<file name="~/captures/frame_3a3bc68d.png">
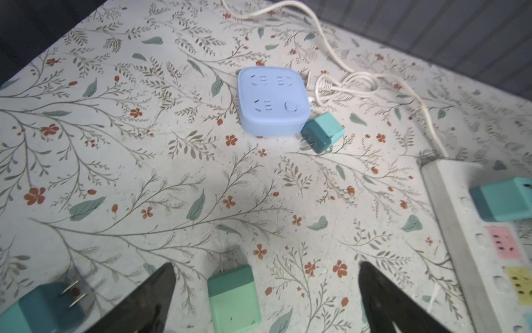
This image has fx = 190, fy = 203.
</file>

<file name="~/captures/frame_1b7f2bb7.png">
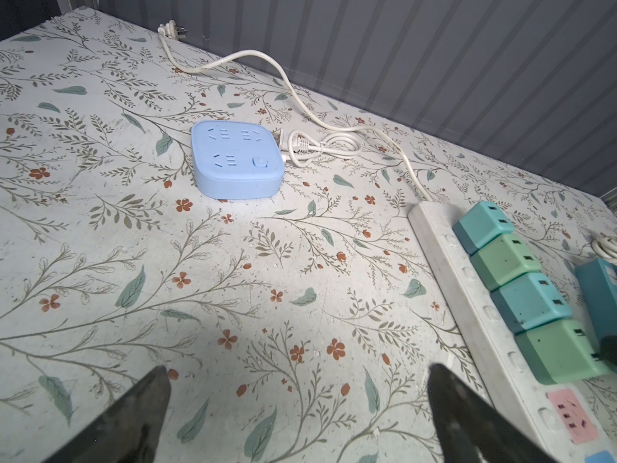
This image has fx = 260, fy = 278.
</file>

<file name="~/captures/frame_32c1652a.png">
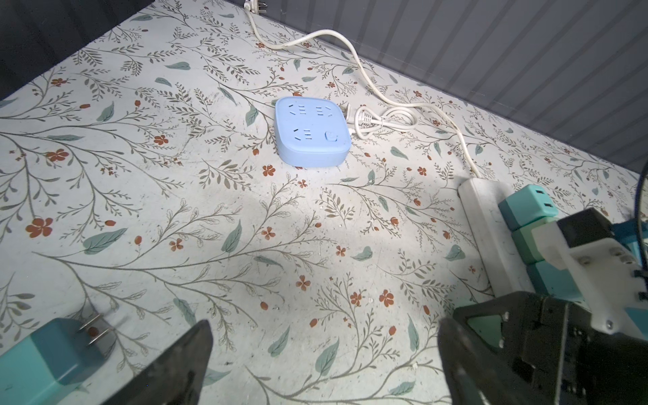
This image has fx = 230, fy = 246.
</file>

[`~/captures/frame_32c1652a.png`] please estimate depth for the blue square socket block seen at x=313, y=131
Close to 11.7 inches.
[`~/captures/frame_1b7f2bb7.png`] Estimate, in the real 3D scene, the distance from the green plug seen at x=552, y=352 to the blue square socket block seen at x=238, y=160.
Around 13.2 inches.
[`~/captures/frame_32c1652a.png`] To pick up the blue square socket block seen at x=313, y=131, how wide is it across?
Something like 3.9 inches.
